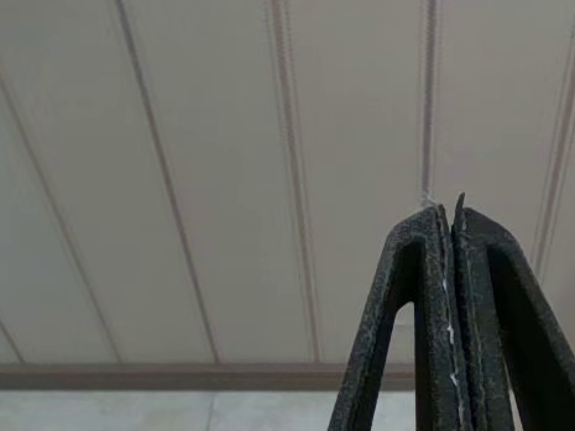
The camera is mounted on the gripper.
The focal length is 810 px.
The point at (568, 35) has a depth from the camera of 65 centimeters.
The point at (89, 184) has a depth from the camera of 81 centimeters.
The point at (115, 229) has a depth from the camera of 85 centimeters.
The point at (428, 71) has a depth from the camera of 68 centimeters.
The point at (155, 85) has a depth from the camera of 72 centimeters.
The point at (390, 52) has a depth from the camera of 67 centimeters.
